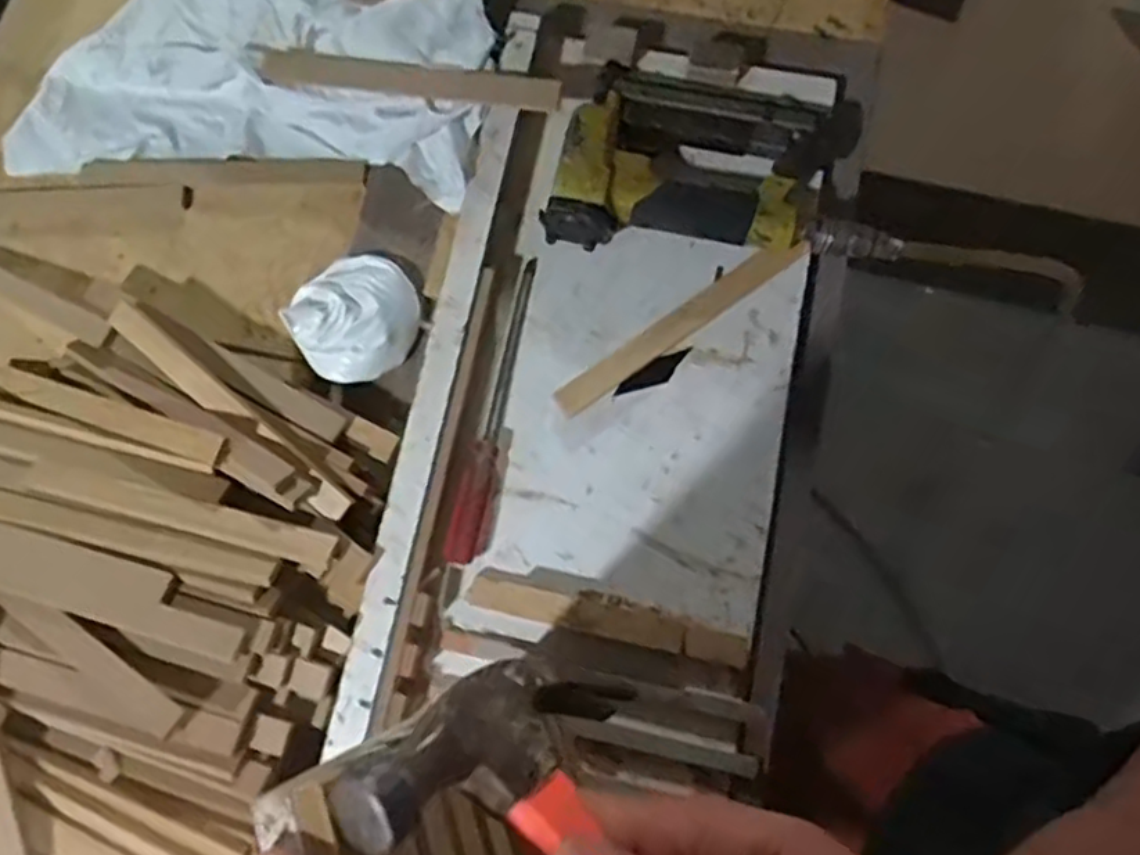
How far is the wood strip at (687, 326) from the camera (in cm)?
60.3
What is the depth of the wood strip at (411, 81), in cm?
64.7
